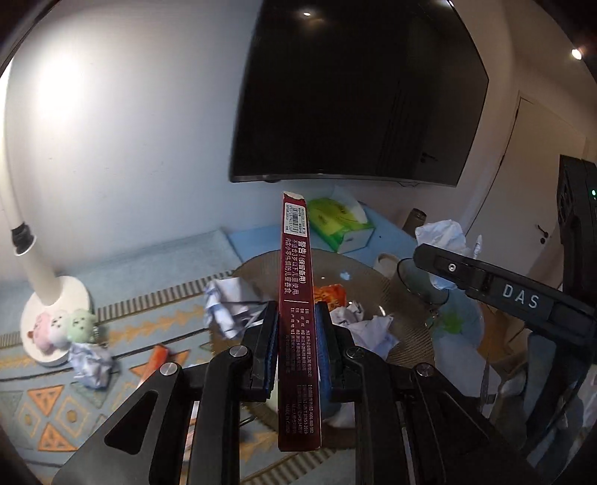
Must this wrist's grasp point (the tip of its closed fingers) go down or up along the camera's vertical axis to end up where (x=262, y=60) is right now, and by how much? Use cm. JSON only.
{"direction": "up", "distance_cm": 24.0}

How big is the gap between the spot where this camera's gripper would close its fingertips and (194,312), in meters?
0.216

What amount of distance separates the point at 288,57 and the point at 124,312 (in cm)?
38.9

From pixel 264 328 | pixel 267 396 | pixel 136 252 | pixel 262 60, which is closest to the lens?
pixel 267 396

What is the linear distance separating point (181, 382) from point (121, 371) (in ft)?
0.749

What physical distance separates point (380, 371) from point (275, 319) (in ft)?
0.182

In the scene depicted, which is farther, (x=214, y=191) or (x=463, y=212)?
(x=463, y=212)

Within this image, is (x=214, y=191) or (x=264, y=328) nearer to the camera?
(x=264, y=328)

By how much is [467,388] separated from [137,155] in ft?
2.103

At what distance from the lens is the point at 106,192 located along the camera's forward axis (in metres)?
0.248

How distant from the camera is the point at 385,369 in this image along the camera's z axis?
69mm

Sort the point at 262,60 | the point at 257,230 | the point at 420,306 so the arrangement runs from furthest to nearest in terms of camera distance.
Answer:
1. the point at 257,230
2. the point at 420,306
3. the point at 262,60

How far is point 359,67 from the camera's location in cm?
24.3

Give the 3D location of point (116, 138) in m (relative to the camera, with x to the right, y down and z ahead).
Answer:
(-0.247, -0.152, 0.215)

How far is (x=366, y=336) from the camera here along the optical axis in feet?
0.735

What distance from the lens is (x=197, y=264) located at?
13.94 inches

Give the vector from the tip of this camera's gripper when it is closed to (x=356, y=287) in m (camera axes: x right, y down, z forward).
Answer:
(0.094, 0.024, 0.216)

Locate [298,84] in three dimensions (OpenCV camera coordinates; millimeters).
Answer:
(3, -199, 225)

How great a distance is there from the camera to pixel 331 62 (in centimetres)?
22.1

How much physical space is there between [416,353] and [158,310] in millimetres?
353

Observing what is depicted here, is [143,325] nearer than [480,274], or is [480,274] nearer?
[480,274]

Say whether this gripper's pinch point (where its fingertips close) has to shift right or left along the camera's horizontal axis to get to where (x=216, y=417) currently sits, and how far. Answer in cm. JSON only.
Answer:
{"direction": "left", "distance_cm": 2.2}

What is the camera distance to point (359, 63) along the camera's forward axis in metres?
0.238

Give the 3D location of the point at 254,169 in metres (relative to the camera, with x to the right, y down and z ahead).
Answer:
(-0.052, -0.100, 0.273)

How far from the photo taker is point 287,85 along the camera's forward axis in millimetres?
219

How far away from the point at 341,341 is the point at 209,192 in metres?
0.349

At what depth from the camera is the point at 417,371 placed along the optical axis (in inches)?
2.63
